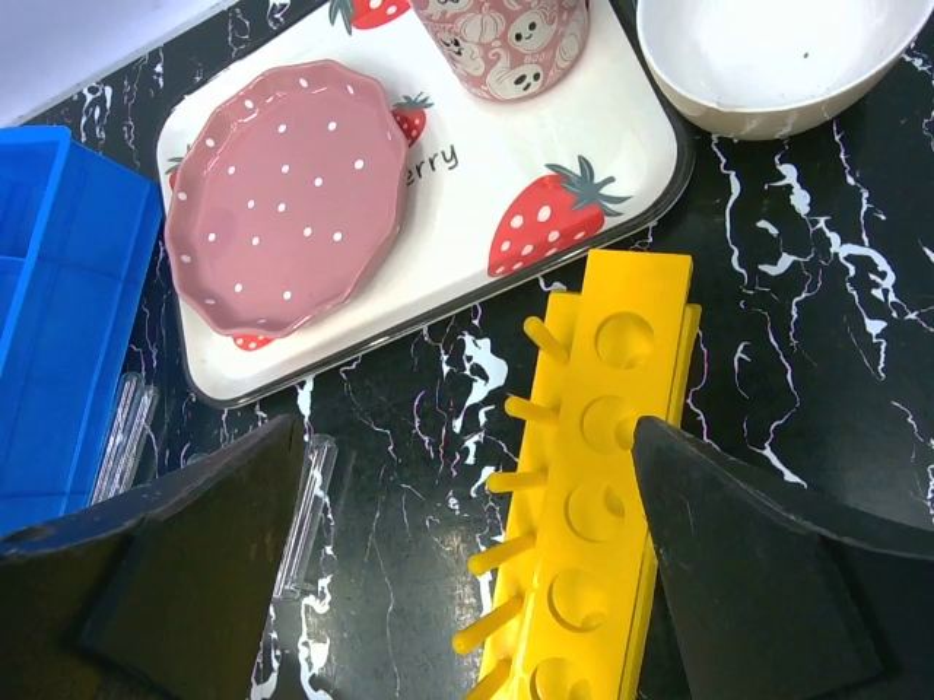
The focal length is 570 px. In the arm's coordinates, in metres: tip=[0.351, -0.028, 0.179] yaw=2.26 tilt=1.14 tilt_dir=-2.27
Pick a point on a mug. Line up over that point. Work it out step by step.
Mug: at (502, 44)
Going straight down, the gripper lands at: (544, 450)
Offset right in the image ≈ -0.019 m
Offset up in the image ≈ 0.211 m
Image right, in the arm's axes = (cos(yaw), sin(yaw)) = (cos(2.26), sin(2.26)) = (-0.636, 0.772)
Image up, in the arm's axes = (-sin(yaw), cos(yaw)) = (-0.772, -0.636)
Move = offset right × image right + offset up × image up = -0.019 × (-0.636, 0.772) + 0.211 × (-0.772, -0.636) = (-0.151, -0.149) m
Goal = tip + move = (0.351, -0.028) + (-0.151, -0.149) = (0.200, -0.177) m
Length of the move = √((-0.151)² + (-0.149)²) = 0.212 m
Lined up already (within 0.02 m)? 0.212 ≥ 0.02, so no
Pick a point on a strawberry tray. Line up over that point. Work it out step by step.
Strawberry tray: at (613, 161)
Going straight down, the gripper lands at: (544, 450)
Offset right in the image ≈ 0.025 m
Offset up in the image ≈ 0.164 m
Image right, in the arm's axes = (cos(yaw), sin(yaw)) = (cos(2.26), sin(2.26)) = (-0.636, 0.772)
Image up, in the arm's axes = (-sin(yaw), cos(yaw)) = (-0.772, -0.636)
Move = offset right × image right + offset up × image up = 0.025 × (-0.636, 0.772) + 0.164 × (-0.772, -0.636) = (-0.143, -0.085) m
Goal = tip + move = (0.351, -0.028) + (-0.143, -0.085) = (0.208, -0.113) m
Length of the move = √((-0.143)² + (-0.085)²) = 0.166 m
Lined up already (within 0.02 m)? 0.166 ≥ 0.02, so no
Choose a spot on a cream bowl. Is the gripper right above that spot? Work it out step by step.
Cream bowl: at (759, 66)
Going straight down, the gripper lands at: (544, 450)
Offset right in the image ≈ 0.103 m
Offset up in the image ≈ 0.197 m
Image right, in the arm's axes = (cos(yaw), sin(yaw)) = (cos(2.26), sin(2.26)) = (-0.636, 0.772)
Image up, in the arm's axes = (-sin(yaw), cos(yaw)) = (-0.772, -0.636)
Move = offset right × image right + offset up × image up = 0.103 × (-0.636, 0.772) + 0.197 × (-0.772, -0.636) = (-0.218, -0.046) m
Goal = tip + move = (0.351, -0.028) + (-0.218, -0.046) = (0.133, -0.074) m
Length of the move = √((-0.218)² + (-0.046)²) = 0.223 m
Lined up (within 0.02 m)? 0.223 ≥ 0.02, so no
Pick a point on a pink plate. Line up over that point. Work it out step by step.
Pink plate: at (285, 197)
Going straight down, the gripper lands at: (544, 450)
Offset right in the image ≈ -0.195 m
Offset up in the image ≈ 0.185 m
Image right, in the arm's axes = (cos(yaw), sin(yaw)) = (cos(2.26), sin(2.26)) = (-0.636, 0.772)
Image up, in the arm's axes = (-sin(yaw), cos(yaw)) = (-0.772, -0.636)
Move = offset right × image right + offset up × image up = -0.195 × (-0.636, 0.772) + 0.185 × (-0.772, -0.636) = (-0.019, -0.268) m
Goal = tip + move = (0.351, -0.028) + (-0.019, -0.268) = (0.332, -0.296) m
Length of the move = √((-0.019)² + (-0.268)²) = 0.269 m
Lined up already (within 0.02 m)? 0.269 ≥ 0.02, so no
